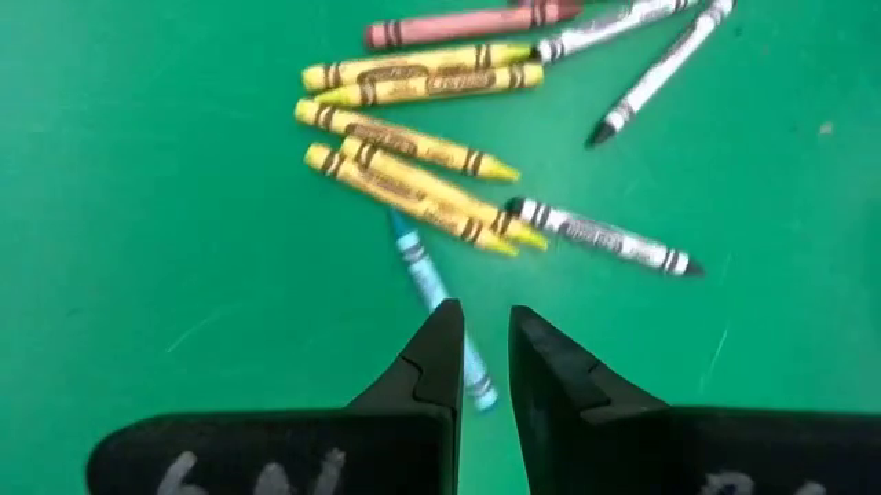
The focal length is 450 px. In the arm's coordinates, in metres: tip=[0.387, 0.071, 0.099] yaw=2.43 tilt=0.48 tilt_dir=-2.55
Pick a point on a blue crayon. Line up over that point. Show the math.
Blue crayon: at (424, 274)
Going straight down, the gripper lands at: (448, 313)
Error right in the picture ≈ -0.010 m
Error up in the picture ≈ 0.014 m
Picture right, in the arm's axes = (cos(yaw), sin(yaw)) = (cos(2.43), sin(2.43)) = (-0.757, 0.653)
Picture up, in the arm's axes = (-sin(yaw), cos(yaw)) = (-0.653, -0.757)
Move = error right × picture right + error up × picture up = -0.010 × (-0.757, 0.653) + 0.014 × (-0.653, -0.757) = (-0.002, -0.017) m
New position = tip + move = (0.387, 0.071) + (-0.002, -0.017) = (0.385, 0.054) m
Distance to move = √((-0.002)² + (-0.017)²) = 0.017 m
Lined up before the move (within 0.02 m)? 0.017 < 0.02, so yes
